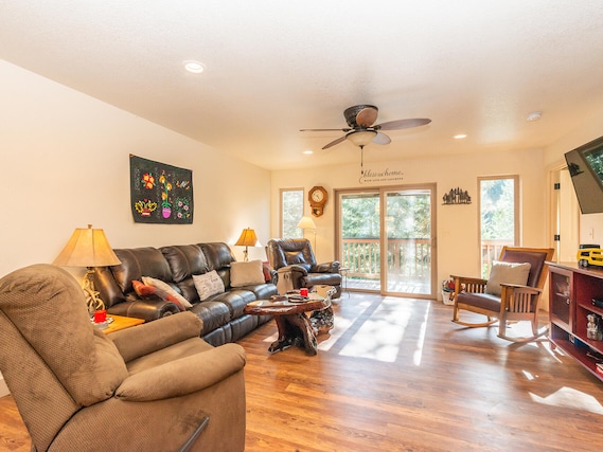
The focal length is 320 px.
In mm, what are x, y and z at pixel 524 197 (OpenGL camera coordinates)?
(3389, 438, -4991)

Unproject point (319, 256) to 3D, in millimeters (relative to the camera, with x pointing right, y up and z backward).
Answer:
(339, -594, -6153)

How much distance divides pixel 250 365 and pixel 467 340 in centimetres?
230

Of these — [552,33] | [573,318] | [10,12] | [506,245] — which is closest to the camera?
[10,12]

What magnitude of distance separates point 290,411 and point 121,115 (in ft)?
10.3

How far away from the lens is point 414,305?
4.99 metres

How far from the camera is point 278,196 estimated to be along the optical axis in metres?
6.45

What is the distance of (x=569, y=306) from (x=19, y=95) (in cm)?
485

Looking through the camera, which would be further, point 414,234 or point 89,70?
point 414,234

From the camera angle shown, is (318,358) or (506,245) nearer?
(318,358)

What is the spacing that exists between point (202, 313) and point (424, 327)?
261 cm

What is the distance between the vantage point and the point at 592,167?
3000mm

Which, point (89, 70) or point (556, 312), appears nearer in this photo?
point (89, 70)

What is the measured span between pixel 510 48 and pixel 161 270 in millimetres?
3422

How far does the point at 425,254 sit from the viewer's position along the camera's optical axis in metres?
5.58

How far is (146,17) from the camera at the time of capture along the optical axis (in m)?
1.77

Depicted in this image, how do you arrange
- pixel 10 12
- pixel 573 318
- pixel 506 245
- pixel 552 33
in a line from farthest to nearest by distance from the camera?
pixel 506 245, pixel 573 318, pixel 552 33, pixel 10 12

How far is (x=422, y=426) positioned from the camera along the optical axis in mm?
1935

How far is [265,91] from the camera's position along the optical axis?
2.76 m

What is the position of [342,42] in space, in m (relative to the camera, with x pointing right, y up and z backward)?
(0.26, 1.19, -2.07)

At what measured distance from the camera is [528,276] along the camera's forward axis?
11.9ft

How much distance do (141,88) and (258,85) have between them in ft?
3.32

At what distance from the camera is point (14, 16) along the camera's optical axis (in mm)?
1743
